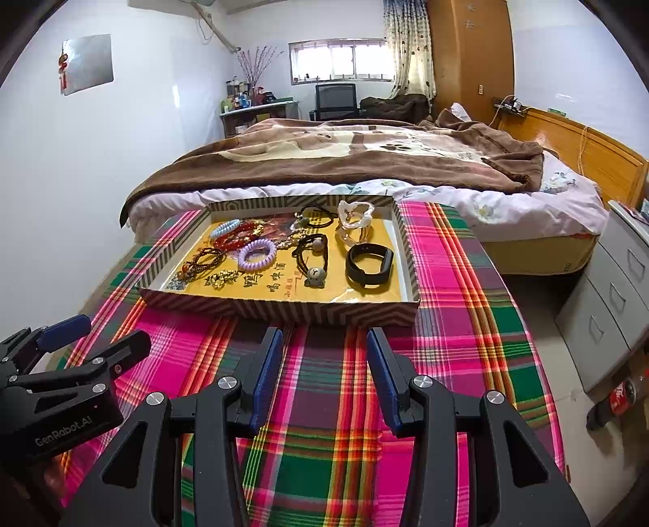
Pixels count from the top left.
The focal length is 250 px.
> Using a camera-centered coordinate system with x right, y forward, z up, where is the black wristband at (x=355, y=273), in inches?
(1.4, 10.5, -0.1)
